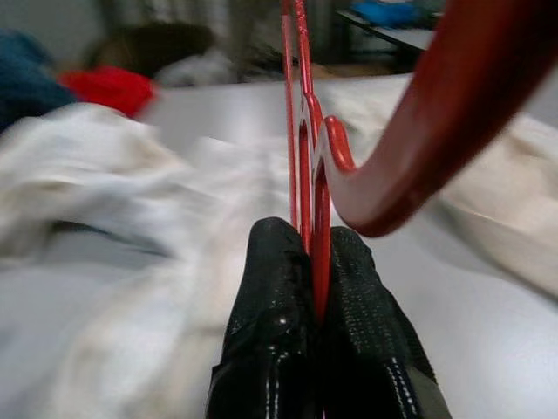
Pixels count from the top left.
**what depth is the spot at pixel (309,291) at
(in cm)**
6.5 cm

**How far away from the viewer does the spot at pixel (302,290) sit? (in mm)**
64 mm

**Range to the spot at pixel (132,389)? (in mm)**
168 mm

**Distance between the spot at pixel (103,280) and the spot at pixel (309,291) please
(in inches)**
8.2 in

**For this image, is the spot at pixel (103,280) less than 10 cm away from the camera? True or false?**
false

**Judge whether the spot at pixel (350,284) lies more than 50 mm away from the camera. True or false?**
true

